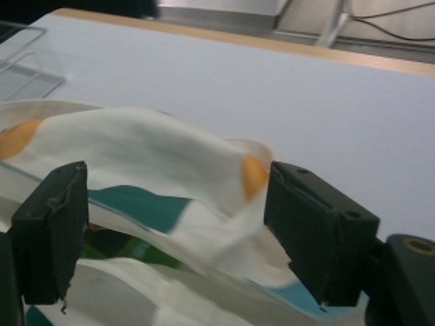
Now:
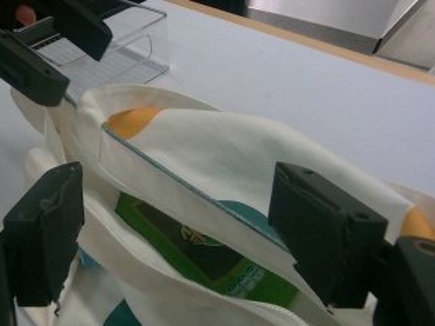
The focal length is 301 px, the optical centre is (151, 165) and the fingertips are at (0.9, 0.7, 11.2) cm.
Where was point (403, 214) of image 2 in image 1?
[240, 162]
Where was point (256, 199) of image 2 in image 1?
[139, 179]
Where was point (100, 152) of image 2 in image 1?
out of view
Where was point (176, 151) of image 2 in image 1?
[64, 153]
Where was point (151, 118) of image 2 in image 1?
[35, 128]
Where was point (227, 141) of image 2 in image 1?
[103, 135]
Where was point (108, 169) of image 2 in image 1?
out of view
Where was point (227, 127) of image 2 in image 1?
[99, 123]
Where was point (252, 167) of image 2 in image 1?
[130, 153]
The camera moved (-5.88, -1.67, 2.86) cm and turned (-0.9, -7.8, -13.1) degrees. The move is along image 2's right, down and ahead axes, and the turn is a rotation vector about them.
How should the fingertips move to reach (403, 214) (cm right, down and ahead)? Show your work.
In image 1: (240, 162)
Lens distortion: small
Corrected for the turn = (240, 162) rotated by (0.9, 7.8, 13.1) degrees = (285, 183)
Parallax in x = 285 − 403 = -118 px
Pixels from centre = 285 − 151 = 134 px
Depth = (focal length × move right − pixels from centre × move ahead) ÷ parallax = (301 × (-5.88) − 134 × 2.86) ÷ (-118) = (-1769.88 − 383.24) ÷ (-118) = -2153.12 ÷ (-118) = 18.2 cm
Right of the camera ≈ 15.4 cm
Down from the camera ≈ 3.0 cm
From the fingertips = (right, down, depth) − fingertips = (15.4, 3.0, 18.2) − (0.9, 0.7, 11.2) = (14.5, 2.3, 7.0) cm
Between the fingers? no
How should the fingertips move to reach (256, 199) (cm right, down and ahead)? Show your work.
In image 1: (139, 179)
Lens distortion: small
Corrected for the turn = (139, 179) rotated by (0.9, 7.8, 13.1) degrees = (177, 176)
Parallax in x = 177 − 256 = -79 px
Pixels from centre = 177 − 151 = 26 px
Depth = (focal length × move right − pixels from centre × move ahead) ÷ parallax = (301 × (-5.88) − 26 × 2.86) ÷ (-79) = (-1769.88 − 74.36) ÷ (-79) = -1844.24 ÷ (-79) = 23.3 cm
Right of the camera = (x − centre x) × depth ÷ focal length = (256 − 151) × 23.3 ÷ 301 = 8.1 cm
Down from the camera = (y − centre y) × depth ÷ focal length = (199 − 165) × 23.3 ÷ 301 = 2.6 cm
From the fingertips = (right, down, depth) − fingertips = (8.1, 2.6, 23.3) − (0.9, 0.7, 11.2) = (7.2, 1.9, 12.1) cm
Between the fingers? no
